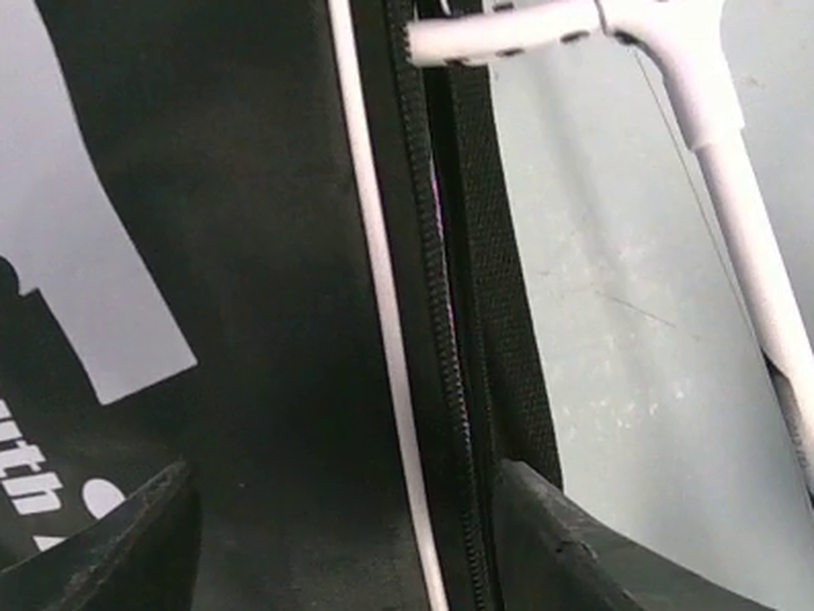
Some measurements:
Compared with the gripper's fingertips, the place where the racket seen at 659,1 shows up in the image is higher.
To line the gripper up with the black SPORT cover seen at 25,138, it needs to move 6.4cm to the left.
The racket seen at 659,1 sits 9.4cm from the gripper's fingertips.
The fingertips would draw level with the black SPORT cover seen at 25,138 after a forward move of 6.0cm.
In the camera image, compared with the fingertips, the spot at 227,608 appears lower.
